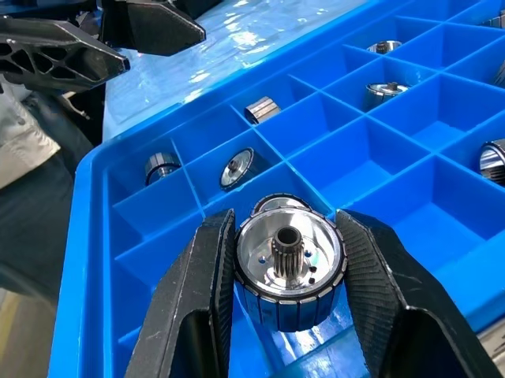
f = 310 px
the metal roller at x=290, y=263 observed depth - 8.2 centimeters
true width of the metal roller at x=290, y=263 - 3.0 centimeters
